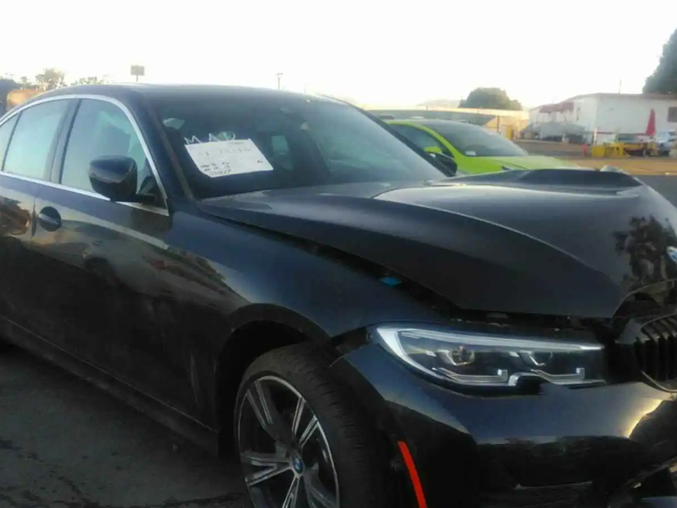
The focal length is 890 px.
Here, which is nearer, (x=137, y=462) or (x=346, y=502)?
(x=346, y=502)

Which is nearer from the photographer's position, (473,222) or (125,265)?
(473,222)

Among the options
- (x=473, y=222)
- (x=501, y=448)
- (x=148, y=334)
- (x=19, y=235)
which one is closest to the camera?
(x=501, y=448)

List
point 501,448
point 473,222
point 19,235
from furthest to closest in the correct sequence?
point 19,235, point 473,222, point 501,448

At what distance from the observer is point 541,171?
3.66 metres

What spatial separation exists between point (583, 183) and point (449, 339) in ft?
4.05

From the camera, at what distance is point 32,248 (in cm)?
425

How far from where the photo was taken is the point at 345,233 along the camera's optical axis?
283cm

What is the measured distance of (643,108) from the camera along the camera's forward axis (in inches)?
2532

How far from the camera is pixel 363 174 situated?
3.89 metres

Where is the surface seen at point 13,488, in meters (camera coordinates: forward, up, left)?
(3.53, -0.93, 1.29)

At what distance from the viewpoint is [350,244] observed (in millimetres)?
2773

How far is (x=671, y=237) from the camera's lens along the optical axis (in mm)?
2966

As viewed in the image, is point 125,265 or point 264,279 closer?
point 264,279

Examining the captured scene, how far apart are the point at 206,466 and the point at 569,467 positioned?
1858 millimetres

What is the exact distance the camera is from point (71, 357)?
4.10 metres

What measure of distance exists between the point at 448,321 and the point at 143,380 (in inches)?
62.3

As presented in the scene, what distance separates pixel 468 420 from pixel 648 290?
785 mm

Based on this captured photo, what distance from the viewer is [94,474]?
3684 mm

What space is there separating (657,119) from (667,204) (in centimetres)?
6517

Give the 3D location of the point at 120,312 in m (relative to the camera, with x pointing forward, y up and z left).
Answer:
(3.62, -0.24, 0.88)

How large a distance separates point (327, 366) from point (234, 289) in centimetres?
49

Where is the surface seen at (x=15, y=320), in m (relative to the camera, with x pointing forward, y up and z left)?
(4.57, -0.34, 1.65)
